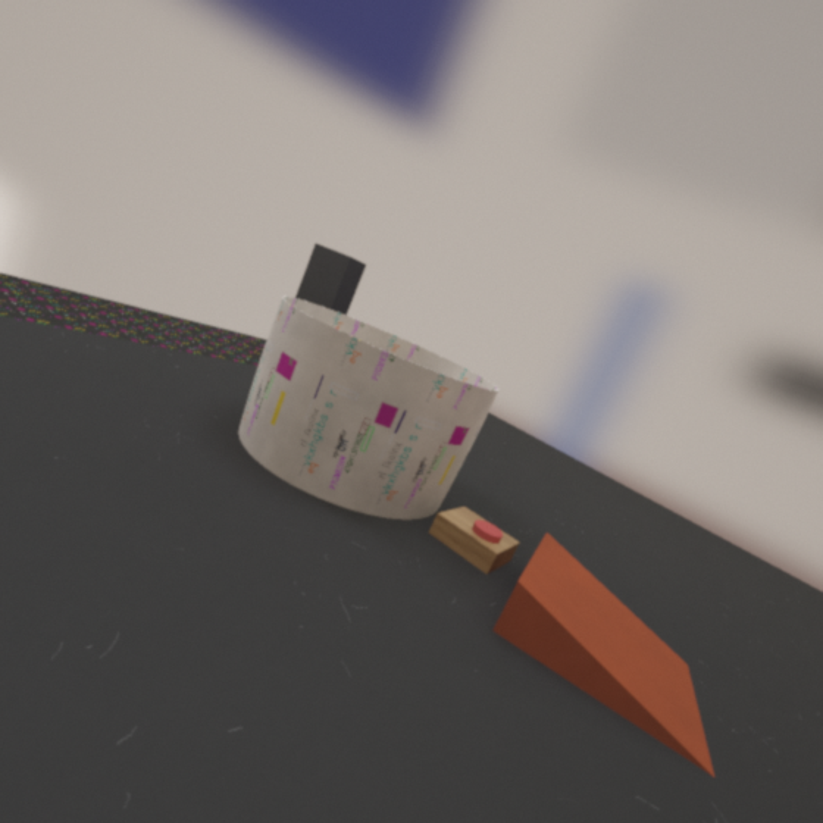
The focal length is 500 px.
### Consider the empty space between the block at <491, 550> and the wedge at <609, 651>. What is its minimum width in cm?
1.7 cm

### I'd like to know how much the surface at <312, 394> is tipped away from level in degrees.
89°

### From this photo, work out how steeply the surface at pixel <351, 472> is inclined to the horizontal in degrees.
87°

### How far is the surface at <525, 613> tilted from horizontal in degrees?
90°

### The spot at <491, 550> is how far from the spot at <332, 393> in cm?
18.9 cm

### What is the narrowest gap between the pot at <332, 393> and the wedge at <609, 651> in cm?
10.2 cm

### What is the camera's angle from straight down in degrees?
79°

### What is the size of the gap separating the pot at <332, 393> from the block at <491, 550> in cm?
1.9 cm

